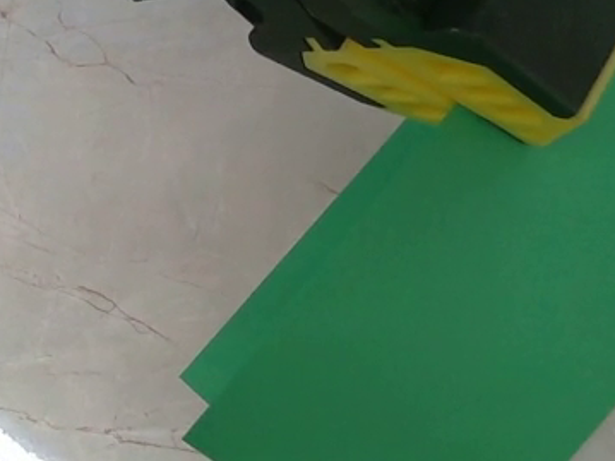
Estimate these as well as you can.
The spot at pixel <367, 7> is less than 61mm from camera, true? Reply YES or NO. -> NO.
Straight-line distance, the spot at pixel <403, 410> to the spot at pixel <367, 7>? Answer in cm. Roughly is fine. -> 9cm.
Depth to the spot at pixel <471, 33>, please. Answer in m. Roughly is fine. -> 0.10m.
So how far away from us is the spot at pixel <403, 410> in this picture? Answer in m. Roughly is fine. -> 0.15m.
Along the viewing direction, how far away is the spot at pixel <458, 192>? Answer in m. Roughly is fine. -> 0.15m.
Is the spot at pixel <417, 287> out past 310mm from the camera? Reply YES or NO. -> NO.
